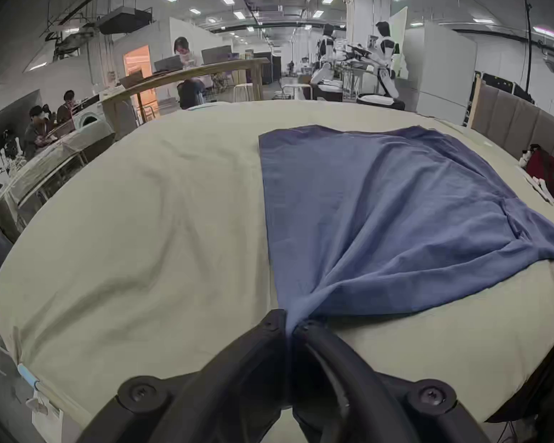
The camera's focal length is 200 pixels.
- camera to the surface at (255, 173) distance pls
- 13 in
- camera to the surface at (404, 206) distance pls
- 9 in
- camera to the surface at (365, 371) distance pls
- 2 in
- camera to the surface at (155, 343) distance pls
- 5 in
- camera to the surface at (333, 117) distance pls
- 24 in
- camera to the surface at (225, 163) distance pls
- 14 in
